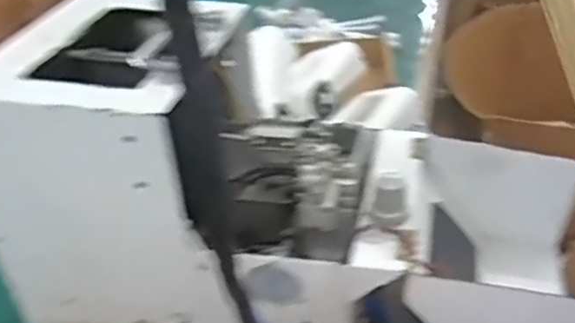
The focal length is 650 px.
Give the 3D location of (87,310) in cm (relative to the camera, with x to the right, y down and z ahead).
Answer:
(-17.2, 13.3, 60.4)

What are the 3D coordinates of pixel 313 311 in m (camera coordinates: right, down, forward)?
(0.024, 0.128, 0.546)

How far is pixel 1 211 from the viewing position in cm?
55.1

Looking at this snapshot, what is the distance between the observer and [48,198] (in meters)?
0.538

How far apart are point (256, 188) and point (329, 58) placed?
39.1 cm

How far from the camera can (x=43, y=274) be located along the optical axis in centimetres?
58.8

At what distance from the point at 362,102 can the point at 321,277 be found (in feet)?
1.280

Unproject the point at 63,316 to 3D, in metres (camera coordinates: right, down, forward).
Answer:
(-0.193, 0.140, 0.612)

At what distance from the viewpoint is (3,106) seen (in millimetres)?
492

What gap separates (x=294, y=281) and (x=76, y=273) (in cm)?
18.9

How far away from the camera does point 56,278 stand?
1.932 feet

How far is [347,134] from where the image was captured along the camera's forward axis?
590 millimetres

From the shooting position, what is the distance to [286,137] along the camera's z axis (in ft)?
1.850

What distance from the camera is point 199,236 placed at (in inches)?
21.09

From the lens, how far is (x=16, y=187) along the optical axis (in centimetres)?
53.3
